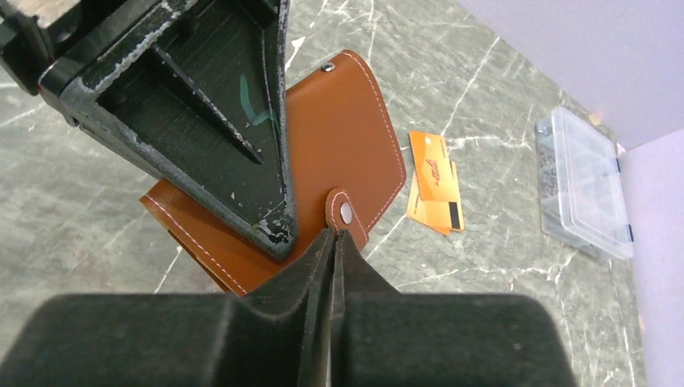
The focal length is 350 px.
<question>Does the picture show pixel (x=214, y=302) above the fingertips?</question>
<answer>Nope.</answer>
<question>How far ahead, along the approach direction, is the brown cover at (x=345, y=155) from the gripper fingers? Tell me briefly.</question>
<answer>0.028 m more.</answer>
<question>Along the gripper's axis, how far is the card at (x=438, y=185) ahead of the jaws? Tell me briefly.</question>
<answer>0.181 m in the pointing direction.</answer>
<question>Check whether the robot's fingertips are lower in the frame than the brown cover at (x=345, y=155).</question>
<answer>Yep.</answer>
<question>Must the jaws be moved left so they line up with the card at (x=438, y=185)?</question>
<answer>Nope</answer>
